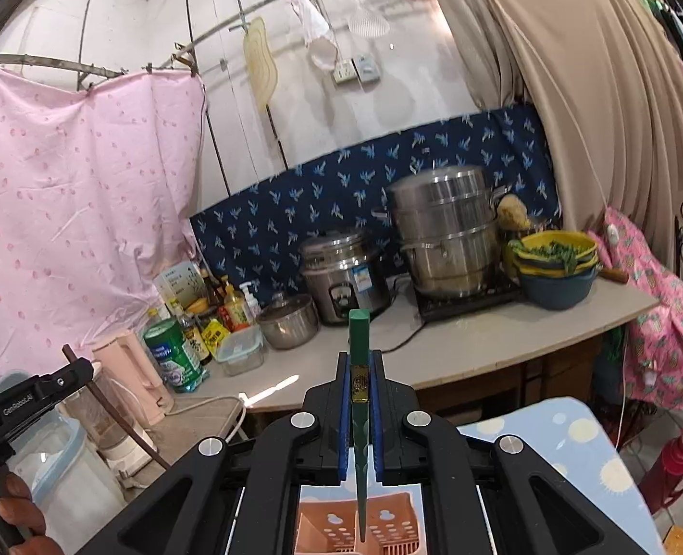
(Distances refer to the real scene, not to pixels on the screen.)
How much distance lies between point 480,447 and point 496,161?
1.100 meters

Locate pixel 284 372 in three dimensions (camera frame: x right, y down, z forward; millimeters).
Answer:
(-153, 249, 748)

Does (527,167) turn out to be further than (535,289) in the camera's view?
Yes

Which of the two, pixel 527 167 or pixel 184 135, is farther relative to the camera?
pixel 184 135

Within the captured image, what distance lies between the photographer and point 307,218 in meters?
1.098

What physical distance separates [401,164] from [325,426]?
103.3cm

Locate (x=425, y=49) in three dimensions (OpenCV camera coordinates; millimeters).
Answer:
(323, -948, 926)

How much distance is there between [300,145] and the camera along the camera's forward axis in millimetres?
1121

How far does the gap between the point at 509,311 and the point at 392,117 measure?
839mm

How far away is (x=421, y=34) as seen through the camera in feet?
2.967

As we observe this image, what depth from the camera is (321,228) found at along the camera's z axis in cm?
110.5

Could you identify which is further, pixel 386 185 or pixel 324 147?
pixel 324 147

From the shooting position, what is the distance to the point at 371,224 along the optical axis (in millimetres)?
1072

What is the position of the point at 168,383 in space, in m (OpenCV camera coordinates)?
(-0.542, 0.319, 0.769)

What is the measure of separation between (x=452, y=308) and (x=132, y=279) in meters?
1.015

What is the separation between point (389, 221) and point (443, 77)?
2.182 feet

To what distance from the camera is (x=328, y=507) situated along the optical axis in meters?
0.245

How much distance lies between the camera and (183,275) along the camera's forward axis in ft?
3.611

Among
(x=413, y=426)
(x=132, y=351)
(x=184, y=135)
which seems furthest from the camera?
(x=184, y=135)

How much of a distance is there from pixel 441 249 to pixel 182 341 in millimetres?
763

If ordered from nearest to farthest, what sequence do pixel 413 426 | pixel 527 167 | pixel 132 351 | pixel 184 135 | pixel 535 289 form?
pixel 413 426, pixel 132 351, pixel 535 289, pixel 527 167, pixel 184 135

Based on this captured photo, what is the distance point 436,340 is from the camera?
67.3cm

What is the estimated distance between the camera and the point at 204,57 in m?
1.014
